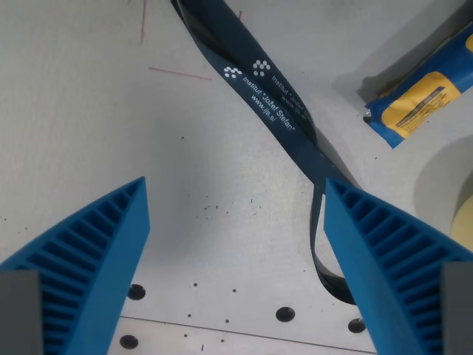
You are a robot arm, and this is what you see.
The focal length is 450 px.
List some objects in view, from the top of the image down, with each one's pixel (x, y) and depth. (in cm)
dark blue lanyard: [230, 48]; 31.6 cm
blue yellow snack package: [447, 73]; 30.0 cm

